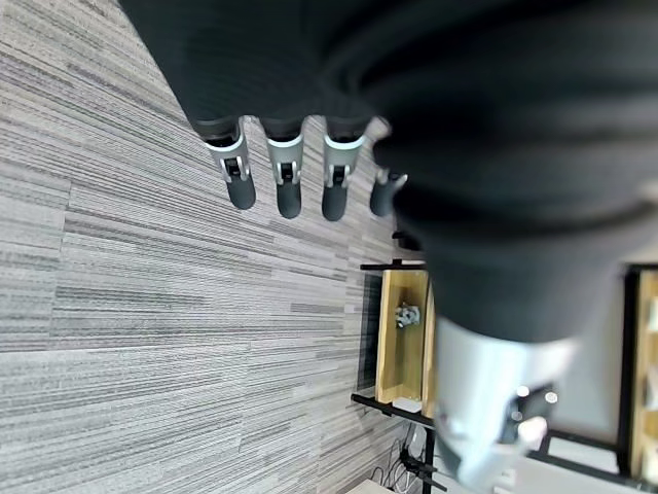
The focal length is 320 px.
Looking at this photo, what's the depth of the surface at (256,355)? Tell me briefly.
Somewhere near 0.919 m.
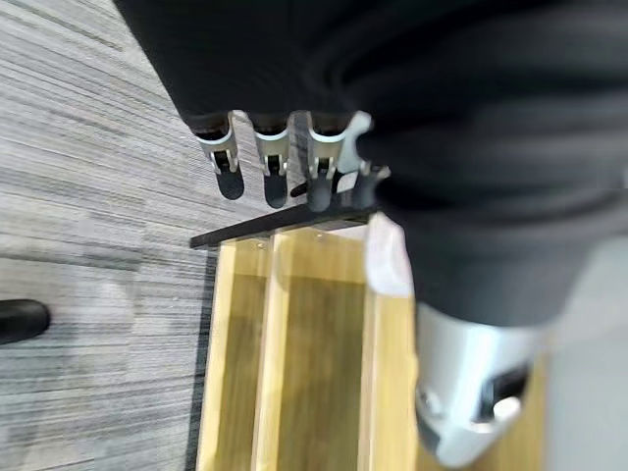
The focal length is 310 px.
Looking at this photo, what's the depth of the surface at (419,291)? Tell me briefly.
Somewhere near 0.066 m.
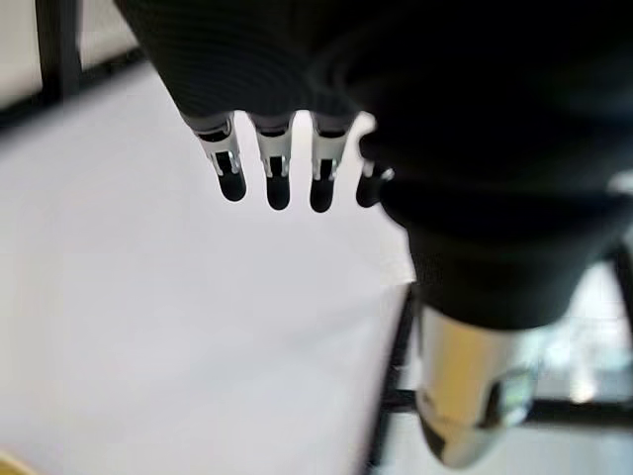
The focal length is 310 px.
Looking at this photo, what's the depth of the surface at (356,35)? Tell me briefly.
Somewhere near 0.048 m.
